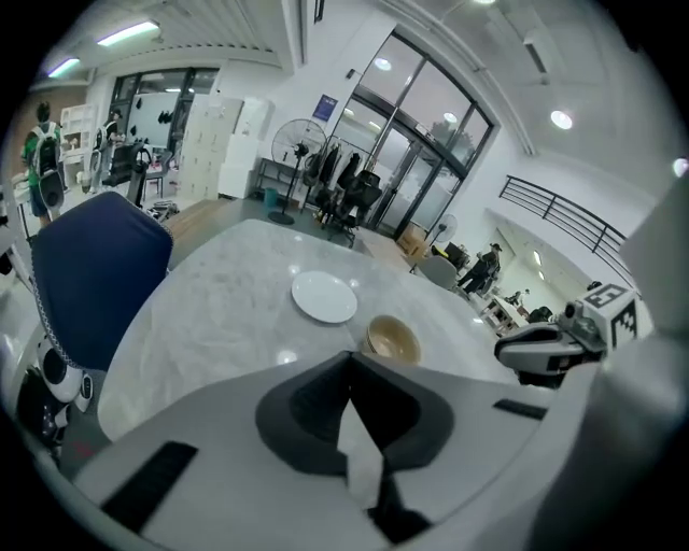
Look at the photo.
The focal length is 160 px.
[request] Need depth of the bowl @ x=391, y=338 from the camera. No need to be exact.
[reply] 33 cm
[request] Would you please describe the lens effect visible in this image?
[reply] The image has strong fisheye distortion, with dark, rounded corners around the view.
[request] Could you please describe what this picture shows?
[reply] It shows a wide-angle view of a bright indoor workspace, with a white plate and a tan bowl on a pale table, a blue chair beside it, and people and equipment in the background.
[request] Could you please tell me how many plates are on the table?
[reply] There is one plate.
